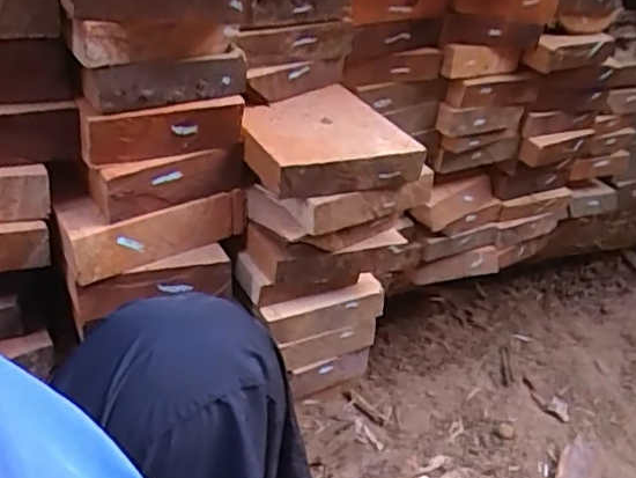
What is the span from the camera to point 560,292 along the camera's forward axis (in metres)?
1.215

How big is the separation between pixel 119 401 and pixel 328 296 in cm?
29.0

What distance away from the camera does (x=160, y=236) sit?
52.5cm

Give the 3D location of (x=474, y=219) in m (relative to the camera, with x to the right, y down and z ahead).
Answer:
(0.195, -0.025, 0.832)

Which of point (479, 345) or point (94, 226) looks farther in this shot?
point (479, 345)

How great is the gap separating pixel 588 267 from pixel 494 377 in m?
0.386

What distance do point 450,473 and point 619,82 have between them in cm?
54.7

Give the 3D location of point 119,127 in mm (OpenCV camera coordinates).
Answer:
(-142, -79, 473)

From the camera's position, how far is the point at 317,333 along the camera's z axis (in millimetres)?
603

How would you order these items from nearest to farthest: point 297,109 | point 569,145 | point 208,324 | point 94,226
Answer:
point 208,324, point 94,226, point 297,109, point 569,145

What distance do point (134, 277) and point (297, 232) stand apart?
0.134m

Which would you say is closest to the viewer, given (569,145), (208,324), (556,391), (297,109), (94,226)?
(208,324)

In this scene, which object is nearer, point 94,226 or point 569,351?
point 94,226

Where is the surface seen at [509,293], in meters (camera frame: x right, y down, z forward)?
(0.336, 0.096, 1.173)

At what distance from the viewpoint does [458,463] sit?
35.49 inches

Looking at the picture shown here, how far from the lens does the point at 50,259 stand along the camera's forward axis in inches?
20.34

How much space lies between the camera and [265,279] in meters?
0.569

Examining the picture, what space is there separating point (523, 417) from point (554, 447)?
0.188 ft

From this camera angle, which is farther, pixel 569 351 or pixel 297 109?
pixel 569 351

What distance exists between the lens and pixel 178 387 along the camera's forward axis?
338 mm

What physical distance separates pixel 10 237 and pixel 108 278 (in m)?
0.076

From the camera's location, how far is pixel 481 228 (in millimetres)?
848

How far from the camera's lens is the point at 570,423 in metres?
1.002
